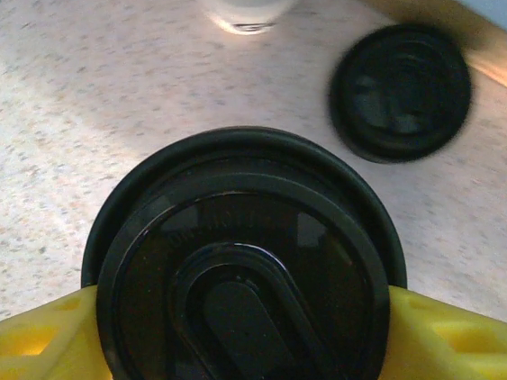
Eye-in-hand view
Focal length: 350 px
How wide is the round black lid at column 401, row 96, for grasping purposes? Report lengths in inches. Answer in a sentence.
The breadth of the round black lid at column 401, row 96 is about 3.4 inches.
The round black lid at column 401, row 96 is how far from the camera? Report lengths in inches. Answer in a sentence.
Looking through the camera, the round black lid at column 401, row 96 is about 8.5 inches away.
